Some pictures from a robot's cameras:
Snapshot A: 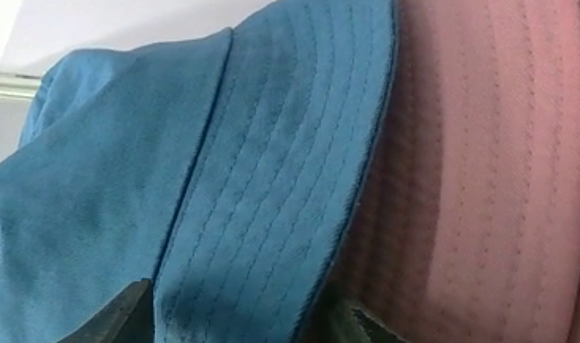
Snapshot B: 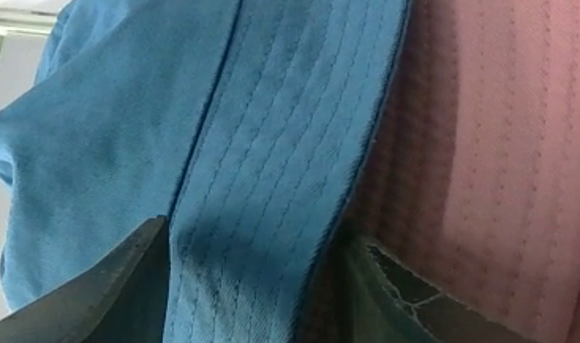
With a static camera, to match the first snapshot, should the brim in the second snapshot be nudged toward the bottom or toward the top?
toward the bottom
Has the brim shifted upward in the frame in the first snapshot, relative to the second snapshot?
no
